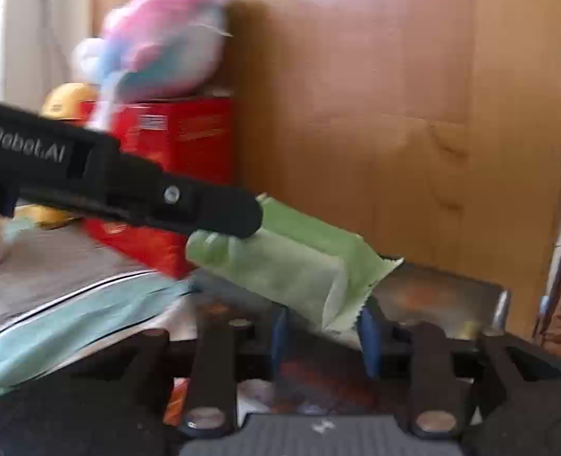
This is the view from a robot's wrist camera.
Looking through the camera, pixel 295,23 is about 36.5 cm away.
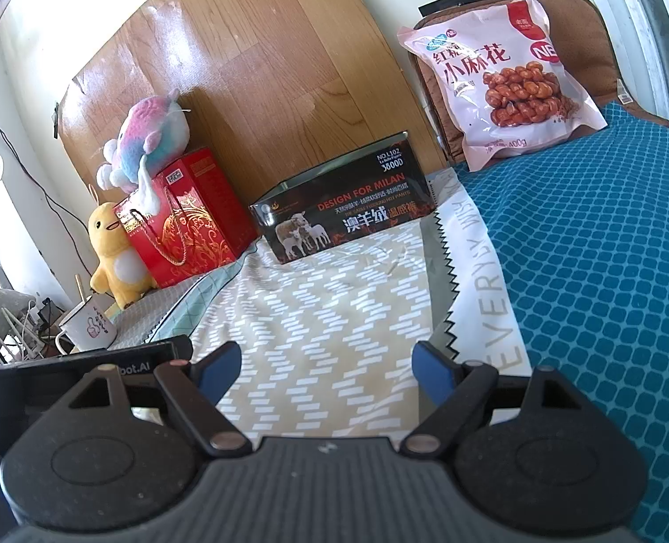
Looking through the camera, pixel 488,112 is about 33.9 cm away.
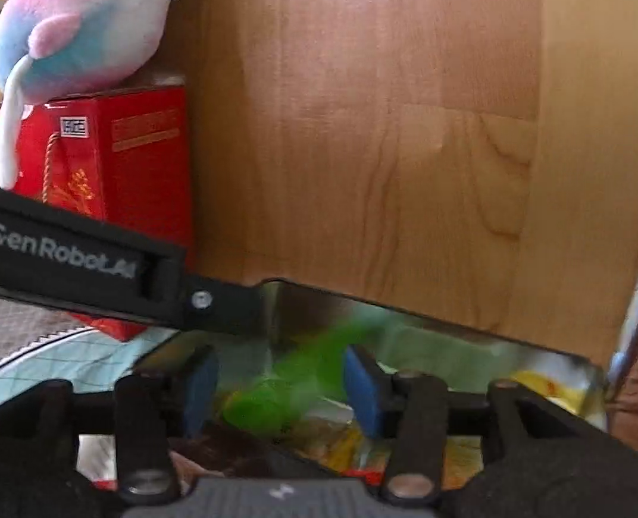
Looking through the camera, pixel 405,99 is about 26.4 cm away.
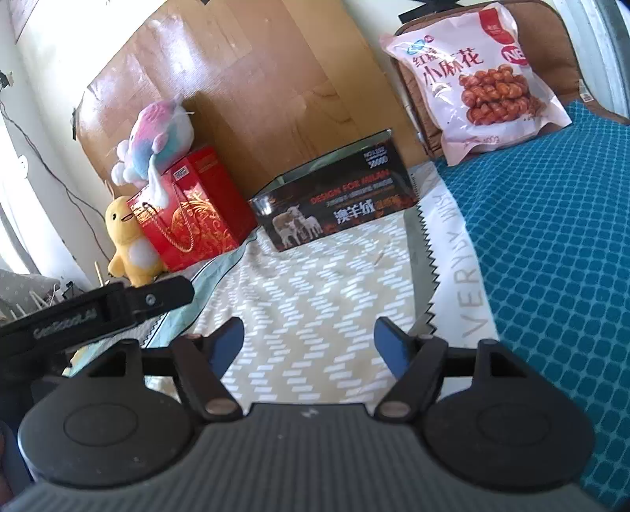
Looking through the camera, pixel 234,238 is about 53.0 cm away.
